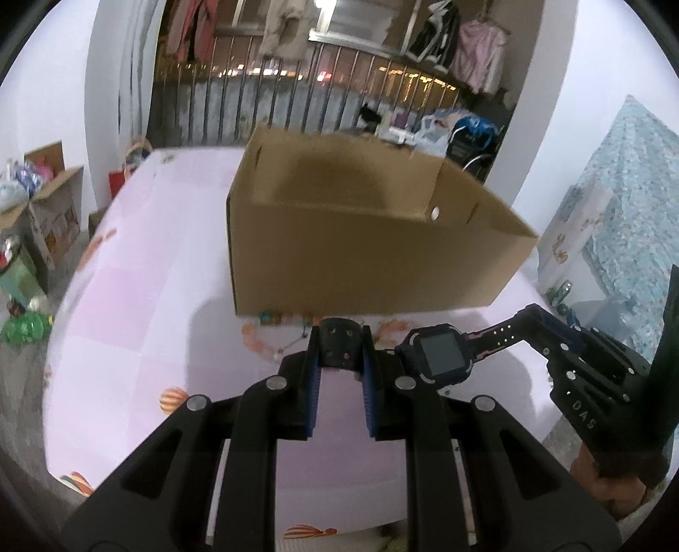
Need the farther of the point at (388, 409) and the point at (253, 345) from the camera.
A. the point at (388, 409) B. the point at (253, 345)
B.
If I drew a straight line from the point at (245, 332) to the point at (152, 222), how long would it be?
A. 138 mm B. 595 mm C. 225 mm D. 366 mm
C.
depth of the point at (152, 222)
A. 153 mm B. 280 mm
B.
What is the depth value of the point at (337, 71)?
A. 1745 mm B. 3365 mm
A.
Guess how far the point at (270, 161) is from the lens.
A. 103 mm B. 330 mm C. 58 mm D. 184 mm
B.
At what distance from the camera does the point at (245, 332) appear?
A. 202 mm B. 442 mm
A.
